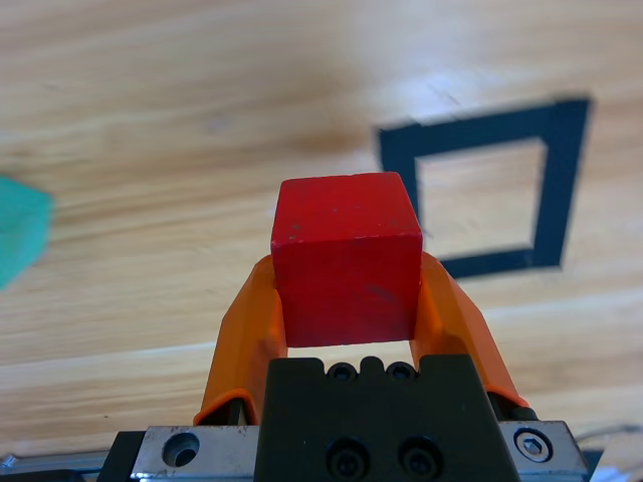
Suppose a sound pulse were emitted from the camera. Which would it hit sooner, the rectangle or the red cube at [346, 256]?
(A) the red cube
(B) the rectangle
=> A
Taking min over x of the image's centre point and the rectangle, which would be picked, the object or the centre?
(A) the object
(B) the centre
=> B
As the camera sees it, on which side, left or right, is the rectangle free to be touched without a sideways swipe also catching the red cube at [346, 256]?
(A) right
(B) left
=> A
Using a camera frame where z increases straight out from the lens, is the z value of the green cube at [19, 231] smaller than that of the red cube at [346, 256]?
(A) yes
(B) no
=> B
For someone standing opposite the camera and facing it, is the red cube at [346, 256] to their right or left of the green cube at [19, 231]?
(A) right
(B) left
=> B
